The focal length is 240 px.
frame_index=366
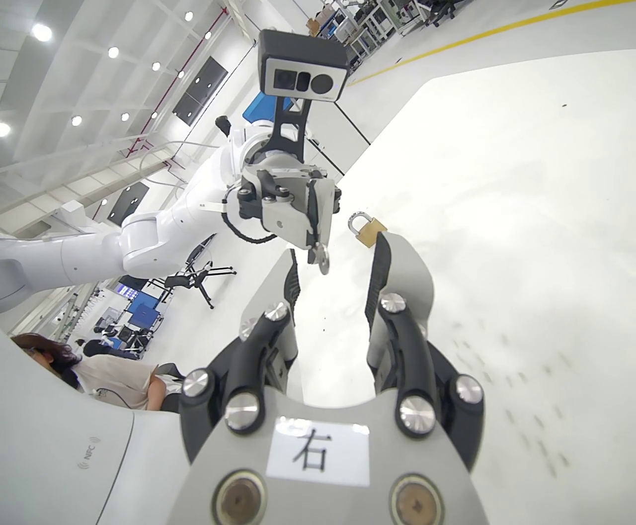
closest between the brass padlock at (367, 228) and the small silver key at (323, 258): The small silver key.
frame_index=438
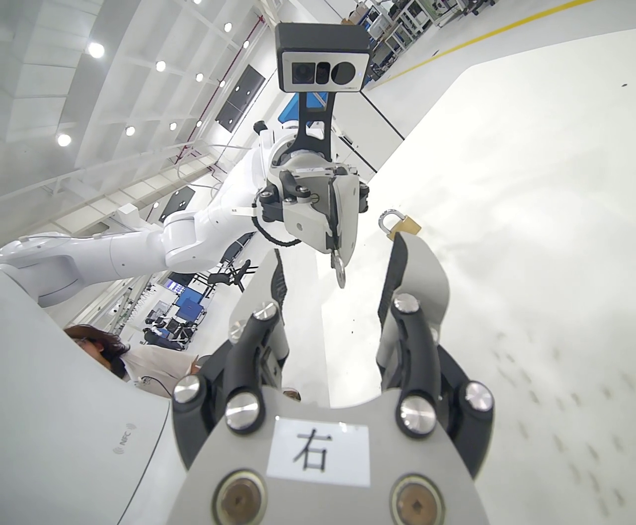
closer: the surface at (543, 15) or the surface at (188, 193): The surface at (543, 15).
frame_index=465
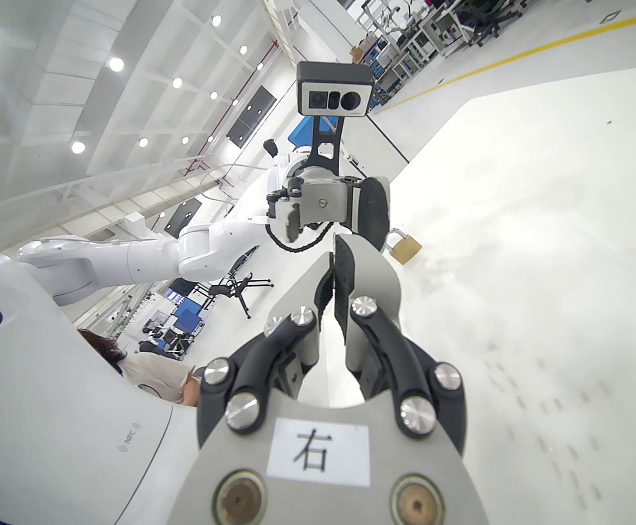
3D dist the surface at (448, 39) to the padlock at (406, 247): 214in.
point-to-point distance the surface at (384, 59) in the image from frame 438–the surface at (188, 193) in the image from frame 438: 211in.
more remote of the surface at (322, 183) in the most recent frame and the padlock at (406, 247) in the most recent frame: The padlock at (406, 247) in the most recent frame.
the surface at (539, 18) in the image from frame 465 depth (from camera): 85in.
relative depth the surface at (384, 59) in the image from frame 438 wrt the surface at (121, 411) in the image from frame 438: 176in.
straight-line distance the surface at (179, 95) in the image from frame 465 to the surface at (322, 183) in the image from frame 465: 235in.
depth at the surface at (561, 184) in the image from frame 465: 10in.
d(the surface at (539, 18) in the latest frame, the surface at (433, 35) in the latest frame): 86in.
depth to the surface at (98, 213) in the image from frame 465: 185in.
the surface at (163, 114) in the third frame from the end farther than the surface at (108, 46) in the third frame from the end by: 73in.
